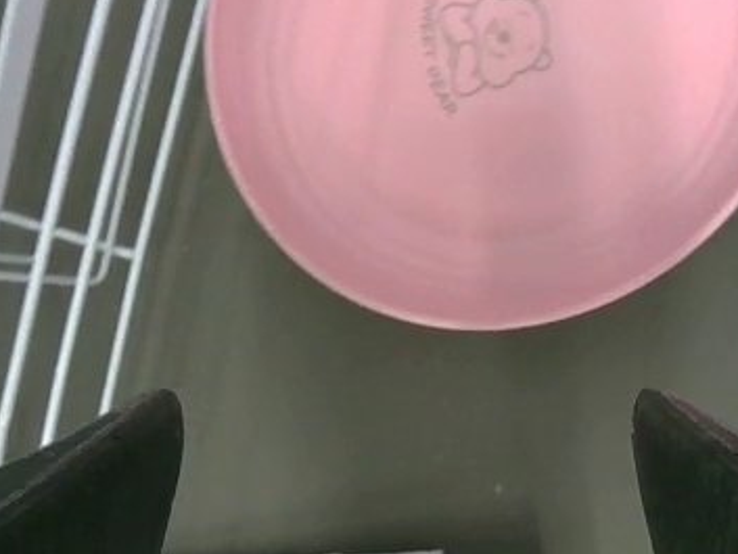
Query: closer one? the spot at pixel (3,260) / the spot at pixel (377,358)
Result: Depth-wise, of the spot at pixel (3,260) and the spot at pixel (377,358), the nearer is the spot at pixel (377,358).
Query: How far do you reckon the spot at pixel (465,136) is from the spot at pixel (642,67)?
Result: In the real scene, the spot at pixel (465,136) and the spot at pixel (642,67) are separated by 2.4 in, point to point.
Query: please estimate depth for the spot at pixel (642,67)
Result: In camera coordinates, the spot at pixel (642,67) has a depth of 9.9 in.
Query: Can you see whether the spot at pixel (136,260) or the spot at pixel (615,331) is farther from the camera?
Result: Between the spot at pixel (136,260) and the spot at pixel (615,331), the greater distance from the camera belongs to the spot at pixel (136,260).
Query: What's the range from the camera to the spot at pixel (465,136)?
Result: The z-distance from the camera to the spot at pixel (465,136) is 10.9 in.
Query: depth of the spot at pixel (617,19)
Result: In this image, the depth of the spot at pixel (617,19) is roughly 10.1 in.
